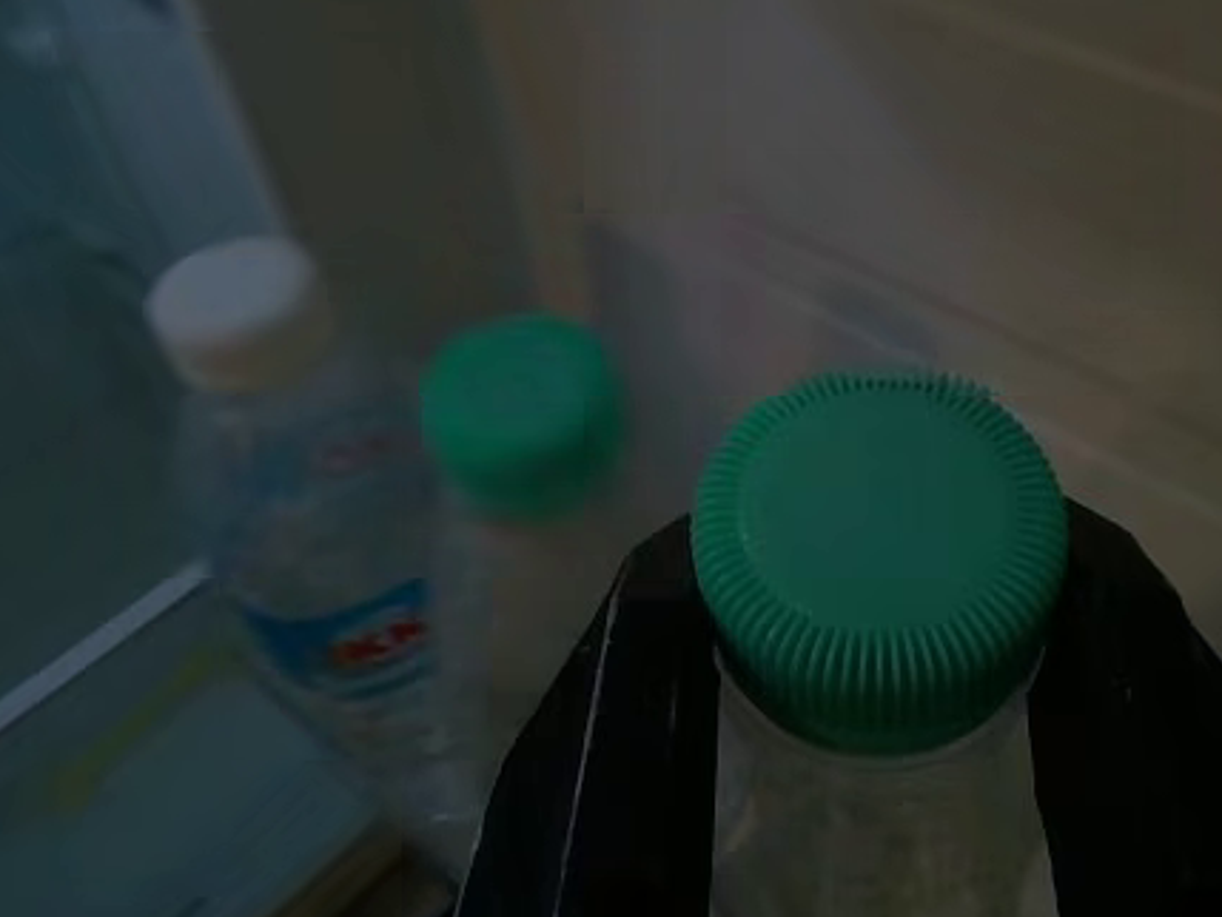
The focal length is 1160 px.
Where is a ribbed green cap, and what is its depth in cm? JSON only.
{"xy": [875, 528], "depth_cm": 8.6}
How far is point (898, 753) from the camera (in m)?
0.086
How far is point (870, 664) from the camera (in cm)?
7.9
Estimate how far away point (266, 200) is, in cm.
28.0
